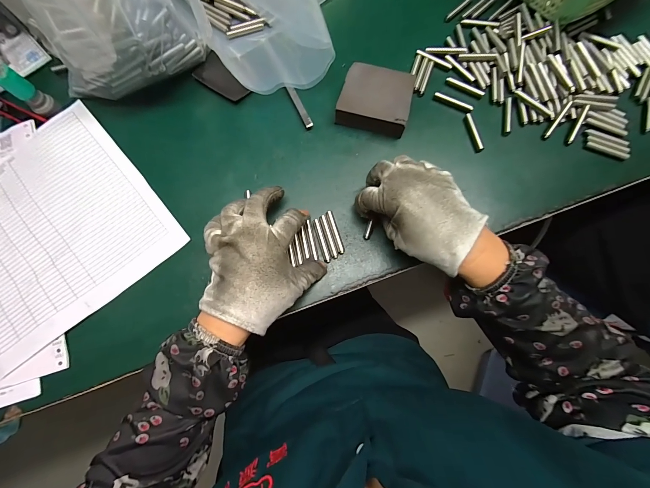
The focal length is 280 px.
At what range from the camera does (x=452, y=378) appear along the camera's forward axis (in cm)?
100.7

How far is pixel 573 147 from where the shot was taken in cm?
33.5

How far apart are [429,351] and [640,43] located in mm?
955

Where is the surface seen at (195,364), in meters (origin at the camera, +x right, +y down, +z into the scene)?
(-0.098, 0.091, 0.213)

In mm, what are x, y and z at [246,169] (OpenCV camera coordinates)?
(-90, -86, 326)

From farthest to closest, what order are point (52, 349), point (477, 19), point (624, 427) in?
1. point (477, 19)
2. point (52, 349)
3. point (624, 427)

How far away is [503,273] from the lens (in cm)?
23.0

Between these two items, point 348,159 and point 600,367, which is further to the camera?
point 348,159

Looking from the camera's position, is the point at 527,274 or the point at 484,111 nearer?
the point at 527,274

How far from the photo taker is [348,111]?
0.318 m

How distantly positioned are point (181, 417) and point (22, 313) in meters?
0.216

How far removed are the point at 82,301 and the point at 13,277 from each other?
0.257 feet

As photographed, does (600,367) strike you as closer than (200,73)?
Yes

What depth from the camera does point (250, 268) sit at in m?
0.241

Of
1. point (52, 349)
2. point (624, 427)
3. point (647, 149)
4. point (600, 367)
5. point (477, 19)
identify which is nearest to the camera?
point (624, 427)

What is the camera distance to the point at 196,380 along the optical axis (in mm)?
210

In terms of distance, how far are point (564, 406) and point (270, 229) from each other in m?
0.290

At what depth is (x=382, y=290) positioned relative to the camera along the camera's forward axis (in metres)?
1.124

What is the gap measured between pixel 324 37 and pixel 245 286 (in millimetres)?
266

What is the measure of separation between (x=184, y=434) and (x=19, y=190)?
0.318m

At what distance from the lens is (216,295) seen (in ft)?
0.792

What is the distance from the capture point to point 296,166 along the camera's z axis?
32.7 cm

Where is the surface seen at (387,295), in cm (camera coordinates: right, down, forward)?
(24.7, 20.3, 111.5)
